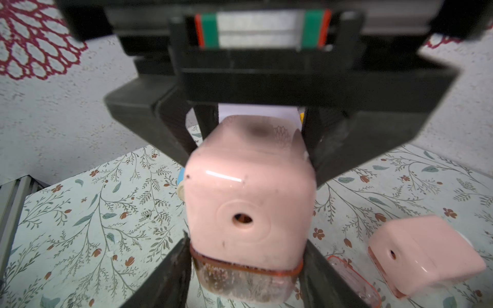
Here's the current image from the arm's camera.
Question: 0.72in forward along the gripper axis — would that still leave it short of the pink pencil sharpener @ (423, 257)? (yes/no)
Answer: yes

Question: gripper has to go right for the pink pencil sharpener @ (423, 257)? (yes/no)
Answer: yes

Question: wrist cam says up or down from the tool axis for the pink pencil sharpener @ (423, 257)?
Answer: down

